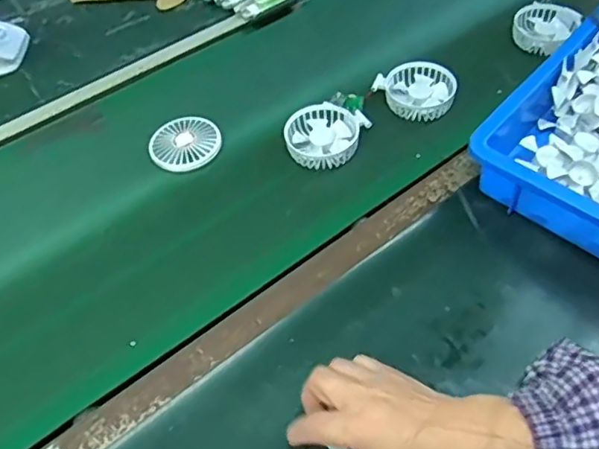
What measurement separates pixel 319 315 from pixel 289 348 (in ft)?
0.14

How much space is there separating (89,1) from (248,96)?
1.153 ft

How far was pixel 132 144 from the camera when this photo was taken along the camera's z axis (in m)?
0.82

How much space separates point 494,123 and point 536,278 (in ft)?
0.64

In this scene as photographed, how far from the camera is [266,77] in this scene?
91.2 centimetres

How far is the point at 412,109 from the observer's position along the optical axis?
2.378ft

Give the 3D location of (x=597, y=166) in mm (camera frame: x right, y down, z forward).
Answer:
(330, -65, 615)

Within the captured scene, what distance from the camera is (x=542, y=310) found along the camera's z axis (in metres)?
0.56

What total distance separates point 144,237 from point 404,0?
695mm

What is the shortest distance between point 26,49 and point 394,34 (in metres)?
0.63

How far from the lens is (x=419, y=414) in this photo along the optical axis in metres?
0.42

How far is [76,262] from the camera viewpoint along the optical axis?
0.69 meters

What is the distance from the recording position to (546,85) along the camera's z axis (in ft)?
2.15

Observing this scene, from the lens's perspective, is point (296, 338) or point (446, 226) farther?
point (446, 226)

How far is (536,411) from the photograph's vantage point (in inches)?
16.08

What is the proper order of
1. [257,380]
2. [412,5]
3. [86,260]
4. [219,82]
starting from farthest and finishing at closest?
[412,5] → [219,82] → [86,260] → [257,380]

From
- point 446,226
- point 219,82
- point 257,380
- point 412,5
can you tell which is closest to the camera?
point 257,380

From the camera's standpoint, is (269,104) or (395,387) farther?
(269,104)

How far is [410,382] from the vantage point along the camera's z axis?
45.0cm

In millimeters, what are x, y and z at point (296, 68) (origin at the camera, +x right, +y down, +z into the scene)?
(-4, -257, 934)

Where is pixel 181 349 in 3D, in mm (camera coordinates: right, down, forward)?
(-112, 118, 566)

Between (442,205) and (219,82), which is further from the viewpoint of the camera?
(219,82)

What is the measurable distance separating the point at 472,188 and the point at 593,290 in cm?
16.5
